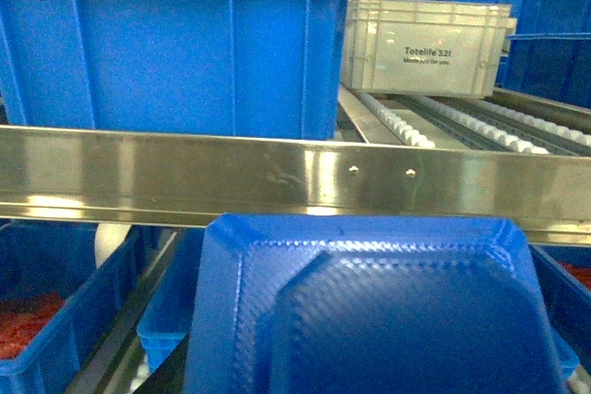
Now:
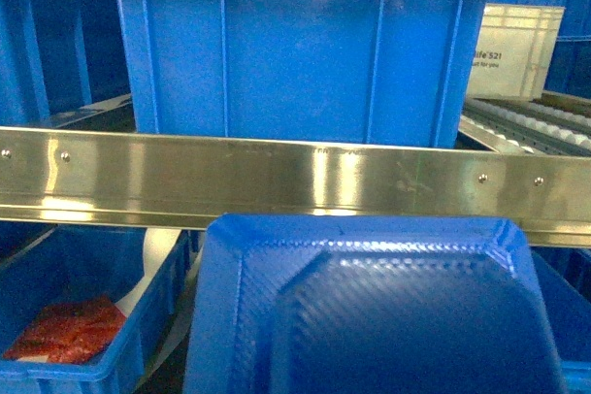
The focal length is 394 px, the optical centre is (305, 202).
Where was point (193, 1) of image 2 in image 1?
out of view
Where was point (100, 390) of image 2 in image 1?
[20, 385]
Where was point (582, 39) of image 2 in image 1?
[535, 37]
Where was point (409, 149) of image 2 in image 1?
[275, 141]
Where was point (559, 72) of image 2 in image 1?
[516, 70]
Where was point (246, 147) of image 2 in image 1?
[111, 138]
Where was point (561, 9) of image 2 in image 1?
[507, 6]
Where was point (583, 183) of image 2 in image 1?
[456, 175]
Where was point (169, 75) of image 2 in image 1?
[31, 66]
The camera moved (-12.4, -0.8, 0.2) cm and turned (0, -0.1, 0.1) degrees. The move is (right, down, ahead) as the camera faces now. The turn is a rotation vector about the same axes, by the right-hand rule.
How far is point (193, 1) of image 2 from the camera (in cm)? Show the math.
Same point in image 1: out of view, so can't triangulate
Depth ≈ 32.3 cm
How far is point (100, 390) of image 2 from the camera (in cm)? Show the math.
Same point in image 1: (20, 385)
Lens distortion: small
Corrected for the turn = (20, 385) rotated by (0, 0.1, -0.1) degrees = (21, 385)
Shift in x = 21 − 100 = -79 px
Pixels from centre = 21 − 305 = -284 px
Depth = (focal length × move right − pixels from centre × move ahead) / shift = (394 × (-12.4) − (-284) × 0.2) / (-79) = (-4885.6 − (-56.8)) / (-79) = -4828.8 / (-79) = 61.1 cm
